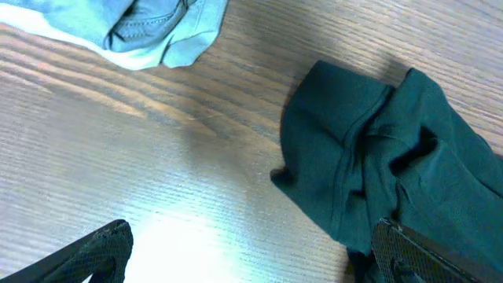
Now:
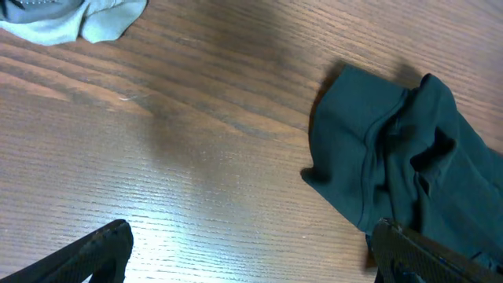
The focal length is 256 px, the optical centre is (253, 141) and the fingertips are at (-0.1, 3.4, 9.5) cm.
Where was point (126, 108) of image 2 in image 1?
[193, 127]
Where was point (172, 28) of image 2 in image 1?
[239, 56]
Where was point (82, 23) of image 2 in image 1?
[165, 51]
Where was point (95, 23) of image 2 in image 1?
[175, 51]
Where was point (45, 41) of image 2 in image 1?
[134, 66]
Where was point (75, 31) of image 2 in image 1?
[158, 57]
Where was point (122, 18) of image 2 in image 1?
[197, 46]
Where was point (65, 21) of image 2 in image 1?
[152, 50]
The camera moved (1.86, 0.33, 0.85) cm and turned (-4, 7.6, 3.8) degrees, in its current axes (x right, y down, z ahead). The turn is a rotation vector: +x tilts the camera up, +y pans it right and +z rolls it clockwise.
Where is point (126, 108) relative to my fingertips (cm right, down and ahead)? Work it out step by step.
Same point in image 1: (193, 127)
Lens distortion: small
With the camera's turn undone = (193, 127) rotated by (4, -7.6, -3.8) degrees = (154, 113)
Disparity in x = 154 - 126 = 28 px
Pixels from centre = 154 - 253 = -99 px
Depth = (focal length × move right - pixels from centre × move ahead) / disparity = (256 × 1.86 - (-99) × 0.85) / 28 = (476.16 - (-84.15)) / 28 = 560.31 / 28 = 20.0 cm
Right of the camera = (x - centre x) × depth / focal length = (126 - 253) × 20.0 / 256 = -9.9 cm
Down from the camera = (y - centre y) × depth / focal length = (108 - 141) × 20.0 / 256 = -2.6 cm
From the fingertips = (right, down, depth) - fingertips = (-9.9, -2.6, 20.0) - (-0.1, 3.4, 9.5) = (-9.8, -6.0, 10.5) cm
Between the fingers? no
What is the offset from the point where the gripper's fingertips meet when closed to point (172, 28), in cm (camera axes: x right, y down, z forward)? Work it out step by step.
Same point in image 1: (239, 56)
Lens distortion: small
With the camera's turn undone = (239, 56) rotated by (4, -7.6, -3.8) degrees = (197, 36)
Disparity in x = 197 - 172 = 25 px
Pixels from centre = 197 - 253 = -56 px
Depth = (focal length × move right - pixels from centre × move ahead) / disparity = (256 × 1.86 - (-56) × 0.85) / 25 = (476.16 - (-47.6)) / 25 = 523.76 / 25 = 21.0 cm
Right of the camera = (x - centre x) × depth / focal length = (172 - 253) × 21.0 / 256 = -6.6 cm
Down from the camera = (y - centre y) × depth / focal length = (28 - 141) × 21.0 / 256 = -9.3 cm
From the fingertips = (right, down, depth) - fingertips = (-6.6, -9.3, 21.0) - (-0.1, 3.4, 9.5) = (-6.5, -12.7, 11.5) cm
Between the fingers? no
